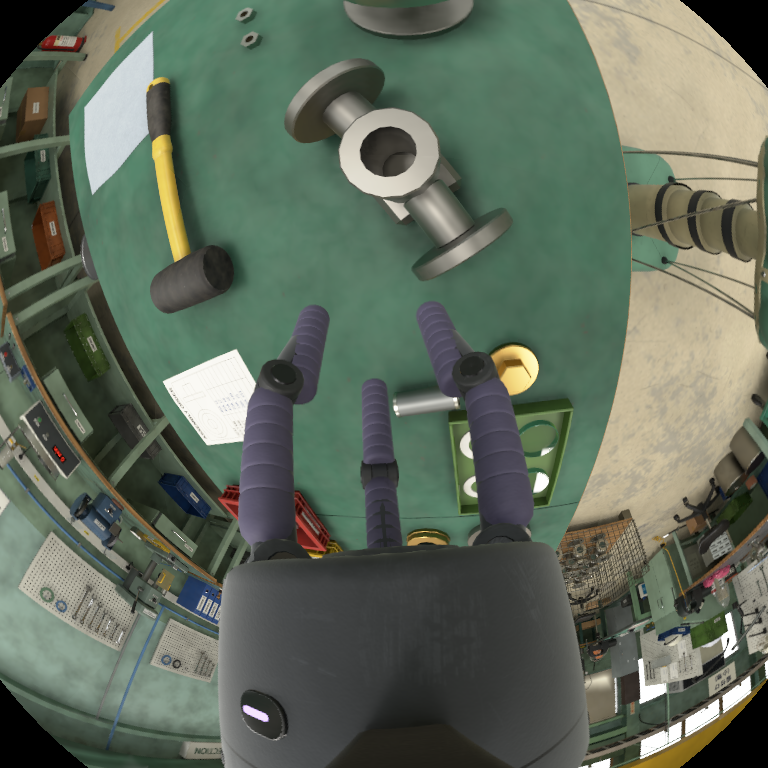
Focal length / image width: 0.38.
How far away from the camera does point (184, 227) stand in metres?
0.239

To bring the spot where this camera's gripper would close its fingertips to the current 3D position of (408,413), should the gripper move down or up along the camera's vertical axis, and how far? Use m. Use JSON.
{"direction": "down", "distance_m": 0.044}

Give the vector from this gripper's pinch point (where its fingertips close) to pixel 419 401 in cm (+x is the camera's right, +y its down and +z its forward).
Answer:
(4.2, 3.1, 17.8)

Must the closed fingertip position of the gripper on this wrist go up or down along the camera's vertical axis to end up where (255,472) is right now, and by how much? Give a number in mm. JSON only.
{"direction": "down", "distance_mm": 33}

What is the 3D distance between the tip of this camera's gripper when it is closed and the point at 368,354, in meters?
0.189

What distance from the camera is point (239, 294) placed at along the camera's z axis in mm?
299

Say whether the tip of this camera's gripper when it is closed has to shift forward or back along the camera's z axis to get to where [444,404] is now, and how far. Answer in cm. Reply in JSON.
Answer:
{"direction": "forward", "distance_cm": 17.2}

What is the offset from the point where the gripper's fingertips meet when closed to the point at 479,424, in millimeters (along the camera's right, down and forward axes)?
(30, 23, -55)

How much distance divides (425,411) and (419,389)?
25mm

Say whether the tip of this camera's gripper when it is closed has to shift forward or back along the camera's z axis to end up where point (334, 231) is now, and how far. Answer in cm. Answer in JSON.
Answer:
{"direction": "forward", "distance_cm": 11.9}

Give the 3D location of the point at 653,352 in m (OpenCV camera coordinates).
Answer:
(1.271, -0.148, 0.956)

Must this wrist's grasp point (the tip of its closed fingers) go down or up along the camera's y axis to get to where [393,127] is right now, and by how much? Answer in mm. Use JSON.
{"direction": "up", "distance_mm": 133}

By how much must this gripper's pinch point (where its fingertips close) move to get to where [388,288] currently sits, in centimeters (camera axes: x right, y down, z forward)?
(0.9, -8.0, 14.3)

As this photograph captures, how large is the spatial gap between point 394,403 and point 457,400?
6.8cm

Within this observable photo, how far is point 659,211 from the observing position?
0.378m

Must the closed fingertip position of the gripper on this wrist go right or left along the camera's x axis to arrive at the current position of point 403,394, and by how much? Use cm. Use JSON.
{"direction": "right", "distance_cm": 2.6}

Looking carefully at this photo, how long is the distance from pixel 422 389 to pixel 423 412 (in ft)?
0.082

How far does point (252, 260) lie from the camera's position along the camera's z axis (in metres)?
0.275

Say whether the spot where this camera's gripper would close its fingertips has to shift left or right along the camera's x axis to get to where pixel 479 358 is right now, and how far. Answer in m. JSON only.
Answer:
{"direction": "right", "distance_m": 0.033}

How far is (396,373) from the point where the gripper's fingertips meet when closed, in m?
0.196
